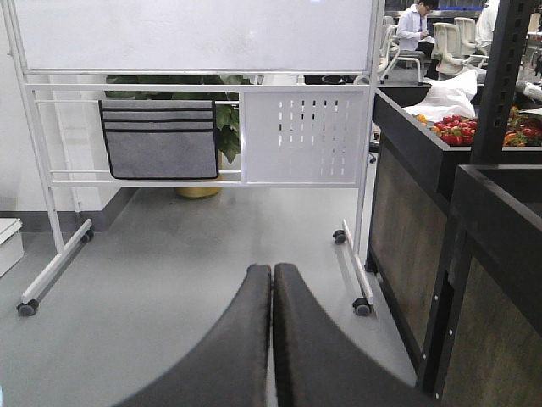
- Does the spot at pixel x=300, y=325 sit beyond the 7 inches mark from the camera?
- no
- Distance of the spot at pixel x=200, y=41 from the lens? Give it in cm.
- 138.9 centimetres
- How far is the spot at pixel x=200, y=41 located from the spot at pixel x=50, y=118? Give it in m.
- 0.851 metres
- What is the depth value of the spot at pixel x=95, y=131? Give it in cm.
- 192.9 centimetres
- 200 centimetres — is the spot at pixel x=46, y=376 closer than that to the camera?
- yes
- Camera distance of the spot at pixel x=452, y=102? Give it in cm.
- 141.5 centimetres
